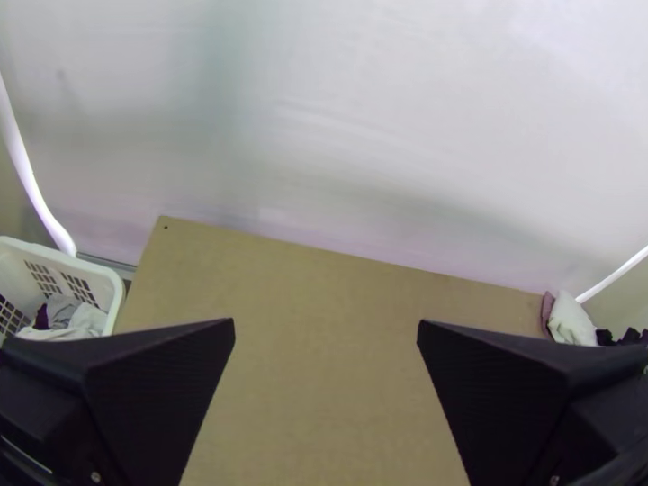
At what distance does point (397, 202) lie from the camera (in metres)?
0.590

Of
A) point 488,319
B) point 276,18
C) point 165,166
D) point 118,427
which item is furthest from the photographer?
point 488,319

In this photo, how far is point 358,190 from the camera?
0.568m

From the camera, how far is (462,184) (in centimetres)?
54.8

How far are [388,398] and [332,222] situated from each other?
36.0 centimetres

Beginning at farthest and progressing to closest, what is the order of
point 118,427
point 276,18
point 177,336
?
point 276,18 > point 177,336 > point 118,427

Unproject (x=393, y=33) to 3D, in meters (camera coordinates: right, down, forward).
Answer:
(0.091, -0.275, 0.333)

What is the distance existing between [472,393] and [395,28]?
1.358 ft

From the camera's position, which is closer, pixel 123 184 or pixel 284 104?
pixel 284 104

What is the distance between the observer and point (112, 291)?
45.8 centimetres

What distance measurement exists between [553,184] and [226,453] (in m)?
0.773

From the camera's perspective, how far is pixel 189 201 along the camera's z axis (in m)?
0.586

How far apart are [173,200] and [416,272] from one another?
0.529 metres

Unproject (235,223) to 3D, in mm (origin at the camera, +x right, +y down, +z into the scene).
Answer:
(-189, -42, 644)

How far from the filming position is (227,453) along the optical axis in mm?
347

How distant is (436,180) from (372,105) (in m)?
0.199

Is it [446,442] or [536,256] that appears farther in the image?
[536,256]

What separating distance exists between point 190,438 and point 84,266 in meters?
0.542

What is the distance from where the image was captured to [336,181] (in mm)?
554

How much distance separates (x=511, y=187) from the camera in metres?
0.540

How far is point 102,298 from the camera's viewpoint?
49.7cm

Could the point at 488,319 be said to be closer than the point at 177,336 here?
No

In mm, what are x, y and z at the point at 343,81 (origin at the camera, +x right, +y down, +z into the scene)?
(27, -229, 397)
